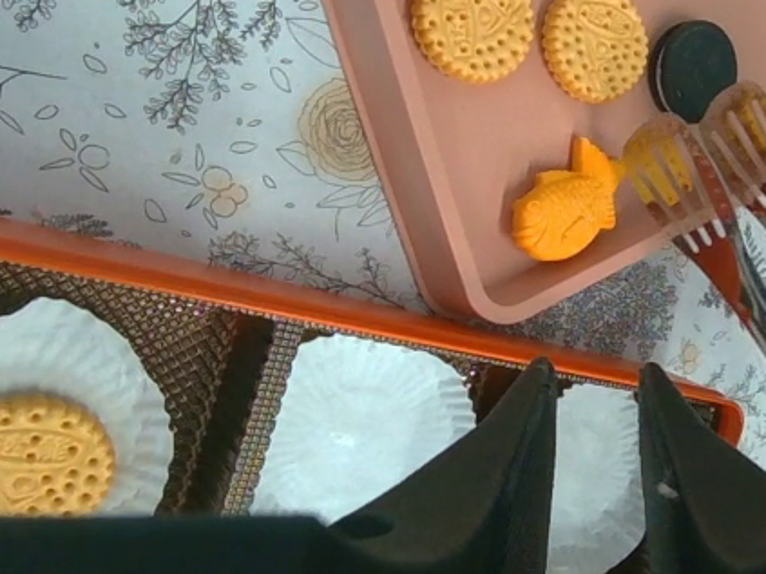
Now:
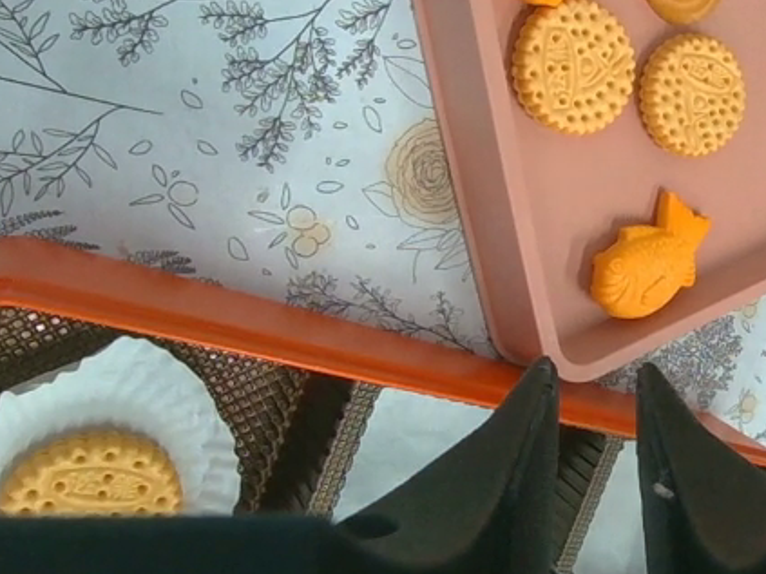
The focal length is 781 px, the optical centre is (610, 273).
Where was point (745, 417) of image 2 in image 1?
[688, 367]
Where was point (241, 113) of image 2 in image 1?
[147, 76]
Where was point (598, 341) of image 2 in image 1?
[523, 285]
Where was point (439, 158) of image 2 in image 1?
[351, 116]
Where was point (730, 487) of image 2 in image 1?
on the gripper
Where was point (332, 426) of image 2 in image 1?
[257, 370]
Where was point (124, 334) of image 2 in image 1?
[42, 290]
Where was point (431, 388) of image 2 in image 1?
[352, 324]
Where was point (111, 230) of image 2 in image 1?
[22, 195]
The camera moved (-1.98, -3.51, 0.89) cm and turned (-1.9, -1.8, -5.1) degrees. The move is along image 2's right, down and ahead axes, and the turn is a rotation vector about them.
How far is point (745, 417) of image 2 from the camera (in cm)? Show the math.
In image 1: (688, 367)
Lens distortion: small
With the camera's turn undone = (688, 367) rotated by (1.9, 1.8, 5.1) degrees = (705, 349)
Disparity in y = 349 - 417 = -68 px
Pixels from centre = 349 - 273 = 76 px
Depth = (focal length * move down - pixels from centre * move ahead) / disparity = (781 * (-3.51) - 76 * 0.89) / (-68) = (-2741.31 - 67.64) / (-68) = -2808.95 / (-68) = 41.3 cm
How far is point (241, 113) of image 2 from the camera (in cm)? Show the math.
In image 1: (147, 76)
Lens distortion: small
With the camera's turn undone = (147, 76) rotated by (1.9, 1.8, 5.1) degrees = (195, 13)
Disparity in y = 13 - 113 = -100 px
Pixels from centre = 13 - 273 = -260 px
Depth = (focal length * move down - pixels from centre * move ahead) / disparity = (781 * (-3.51) - (-260) * 0.89) / (-100) = (-2741.31 - (-231.4)) / (-100) = -2509.91 / (-100) = 25.1 cm
